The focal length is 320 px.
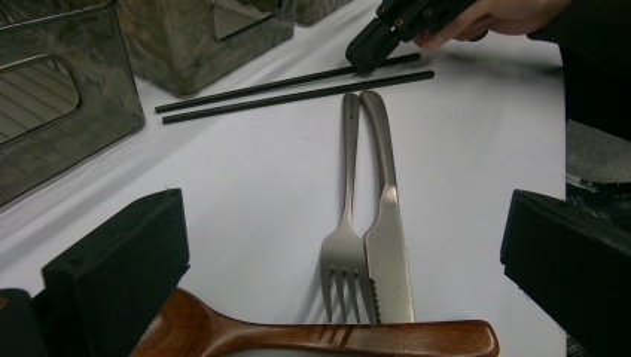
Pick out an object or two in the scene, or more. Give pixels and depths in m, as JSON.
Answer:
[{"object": "steel fork", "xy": [346, 185], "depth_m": 0.200}, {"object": "chopsticks", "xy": [298, 97], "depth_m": 0.255}, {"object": "wooden spoon", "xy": [311, 338], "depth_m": 0.131}]

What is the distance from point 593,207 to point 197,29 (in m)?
0.38

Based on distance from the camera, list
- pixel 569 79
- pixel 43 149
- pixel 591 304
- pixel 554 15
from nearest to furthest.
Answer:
1. pixel 591 304
2. pixel 43 149
3. pixel 554 15
4. pixel 569 79

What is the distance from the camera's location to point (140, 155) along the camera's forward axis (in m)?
0.20

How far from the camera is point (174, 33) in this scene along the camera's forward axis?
7.92 inches

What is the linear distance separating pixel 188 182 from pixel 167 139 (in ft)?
0.14

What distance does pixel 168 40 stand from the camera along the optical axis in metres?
0.20

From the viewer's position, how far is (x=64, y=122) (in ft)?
0.54

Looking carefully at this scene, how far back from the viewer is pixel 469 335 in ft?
0.44

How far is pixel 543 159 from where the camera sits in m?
0.24

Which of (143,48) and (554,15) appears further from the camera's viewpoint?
(554,15)

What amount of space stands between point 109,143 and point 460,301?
214 mm

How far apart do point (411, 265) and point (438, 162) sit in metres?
0.09

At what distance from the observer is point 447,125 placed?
0.848 feet

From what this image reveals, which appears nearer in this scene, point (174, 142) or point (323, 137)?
point (174, 142)

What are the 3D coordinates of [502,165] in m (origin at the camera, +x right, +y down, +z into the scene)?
(0.135, -0.009, 0.233)

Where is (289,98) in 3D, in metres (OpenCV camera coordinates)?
(-0.020, -0.062, 0.252)

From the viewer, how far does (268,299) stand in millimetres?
147
